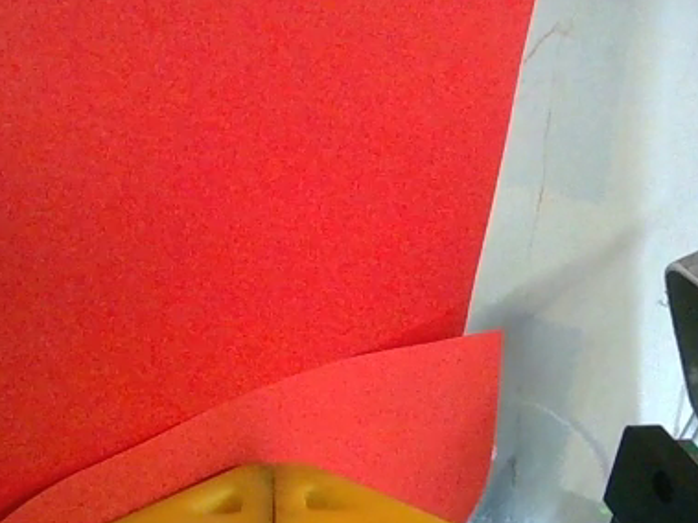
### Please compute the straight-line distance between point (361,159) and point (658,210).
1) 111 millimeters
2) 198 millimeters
2)

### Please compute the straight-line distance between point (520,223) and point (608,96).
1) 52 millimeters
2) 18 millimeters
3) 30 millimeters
1)

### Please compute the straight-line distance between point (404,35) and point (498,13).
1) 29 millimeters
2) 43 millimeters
1)

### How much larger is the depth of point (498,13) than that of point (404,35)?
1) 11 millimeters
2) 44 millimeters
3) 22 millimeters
3)

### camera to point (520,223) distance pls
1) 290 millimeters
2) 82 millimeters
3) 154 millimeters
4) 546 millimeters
3)

